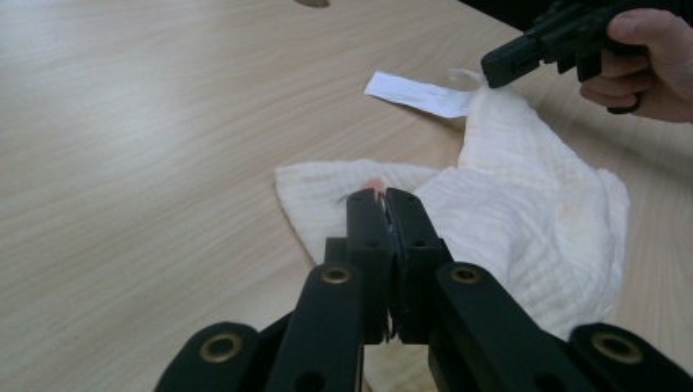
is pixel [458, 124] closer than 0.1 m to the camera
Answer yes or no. No
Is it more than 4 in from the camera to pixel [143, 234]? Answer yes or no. Yes
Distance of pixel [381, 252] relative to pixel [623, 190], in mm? ~289 mm
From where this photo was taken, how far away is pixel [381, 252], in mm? ~80 mm
